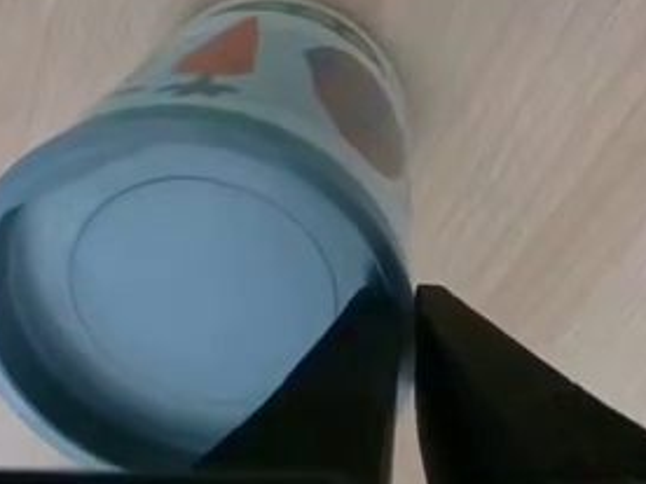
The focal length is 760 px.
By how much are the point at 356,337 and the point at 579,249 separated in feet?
0.409

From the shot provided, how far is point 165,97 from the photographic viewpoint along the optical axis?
10.5cm

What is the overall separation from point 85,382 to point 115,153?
43mm

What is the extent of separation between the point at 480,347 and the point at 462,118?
104 millimetres

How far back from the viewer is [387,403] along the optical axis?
74 mm

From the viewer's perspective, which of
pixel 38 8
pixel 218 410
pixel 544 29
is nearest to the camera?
pixel 218 410

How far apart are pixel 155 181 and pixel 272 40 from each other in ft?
0.143

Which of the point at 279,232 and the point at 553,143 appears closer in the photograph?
the point at 279,232

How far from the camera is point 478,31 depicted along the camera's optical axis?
6.62 inches

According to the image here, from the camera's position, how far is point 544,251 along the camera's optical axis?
196mm

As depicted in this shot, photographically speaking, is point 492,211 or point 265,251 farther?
point 492,211

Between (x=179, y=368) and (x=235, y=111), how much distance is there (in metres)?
0.044

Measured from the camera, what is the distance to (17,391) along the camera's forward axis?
0.118m

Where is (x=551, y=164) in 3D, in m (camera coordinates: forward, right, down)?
(0.183, 0.056, -0.019)

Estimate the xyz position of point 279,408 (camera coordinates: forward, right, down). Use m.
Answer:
(0.070, -0.004, 0.015)

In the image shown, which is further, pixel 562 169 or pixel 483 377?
pixel 562 169

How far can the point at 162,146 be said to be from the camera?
105 millimetres

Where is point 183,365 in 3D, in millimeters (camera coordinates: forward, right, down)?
(123, -22, 20)

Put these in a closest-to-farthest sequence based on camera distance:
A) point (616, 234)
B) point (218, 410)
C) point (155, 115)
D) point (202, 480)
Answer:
point (202, 480)
point (155, 115)
point (218, 410)
point (616, 234)

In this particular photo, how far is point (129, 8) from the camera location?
0.572 feet

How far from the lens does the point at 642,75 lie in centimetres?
16.9

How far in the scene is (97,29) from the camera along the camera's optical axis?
0.585 feet
